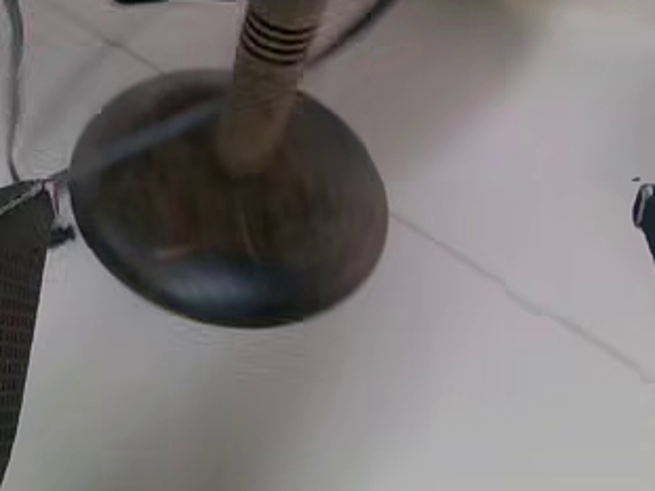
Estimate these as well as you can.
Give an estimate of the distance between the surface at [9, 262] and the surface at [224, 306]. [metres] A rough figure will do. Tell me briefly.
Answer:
My estimate is 0.22 meters.
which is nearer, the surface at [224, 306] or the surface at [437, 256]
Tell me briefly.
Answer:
The surface at [224, 306] is nearer.
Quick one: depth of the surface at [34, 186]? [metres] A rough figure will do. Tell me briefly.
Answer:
The surface at [34, 186] sits about 0.09 meters away.
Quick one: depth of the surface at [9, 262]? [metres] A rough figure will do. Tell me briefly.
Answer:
Around 0.08 meters.
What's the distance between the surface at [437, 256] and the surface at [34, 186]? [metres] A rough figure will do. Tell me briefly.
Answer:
0.27 meters or so.
